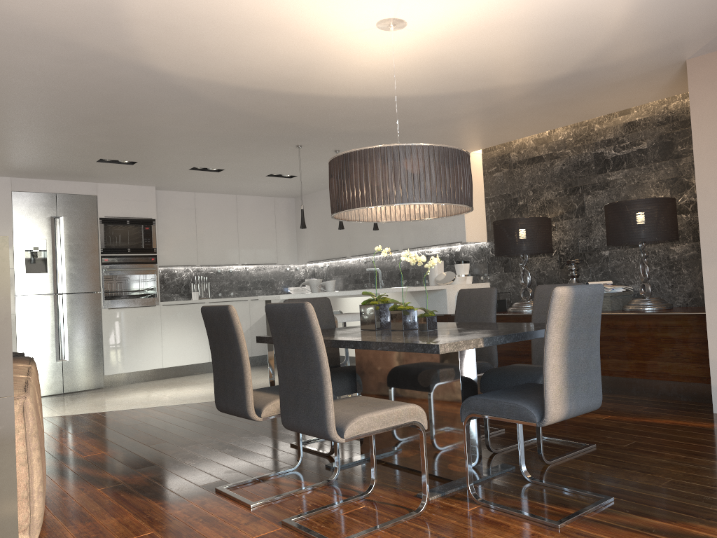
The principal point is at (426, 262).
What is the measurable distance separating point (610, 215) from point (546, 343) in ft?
10.1

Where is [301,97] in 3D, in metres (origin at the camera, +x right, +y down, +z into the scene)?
(-0.96, -1.27, 4.73)

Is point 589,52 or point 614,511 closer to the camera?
point 614,511

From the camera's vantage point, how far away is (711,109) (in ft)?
14.0

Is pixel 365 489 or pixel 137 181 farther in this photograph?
pixel 137 181

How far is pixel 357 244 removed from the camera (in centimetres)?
844

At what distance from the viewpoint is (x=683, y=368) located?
15.5 feet

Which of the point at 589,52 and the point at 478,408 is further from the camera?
the point at 589,52

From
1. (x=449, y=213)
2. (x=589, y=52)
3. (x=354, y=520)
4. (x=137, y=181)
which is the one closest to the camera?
(x=354, y=520)

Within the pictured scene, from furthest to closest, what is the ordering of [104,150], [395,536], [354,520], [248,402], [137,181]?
1. [137,181]
2. [104,150]
3. [248,402]
4. [354,520]
5. [395,536]

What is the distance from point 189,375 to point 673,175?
639 cm

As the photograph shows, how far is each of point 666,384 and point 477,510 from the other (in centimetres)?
273

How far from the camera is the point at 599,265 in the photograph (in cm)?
604

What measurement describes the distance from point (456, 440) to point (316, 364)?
0.99 metres

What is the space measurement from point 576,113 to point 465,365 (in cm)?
338

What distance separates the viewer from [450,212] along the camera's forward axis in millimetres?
3604

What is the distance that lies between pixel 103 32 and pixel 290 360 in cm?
223

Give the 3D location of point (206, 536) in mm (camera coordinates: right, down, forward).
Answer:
(-924, 1152, 2591)

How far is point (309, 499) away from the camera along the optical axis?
2.98 metres

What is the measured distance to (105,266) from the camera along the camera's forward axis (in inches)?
297

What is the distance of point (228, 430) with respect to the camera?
4.66m

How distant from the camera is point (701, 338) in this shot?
4.61 meters

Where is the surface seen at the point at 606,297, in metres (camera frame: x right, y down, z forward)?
(1.60, 0.31, 5.46)
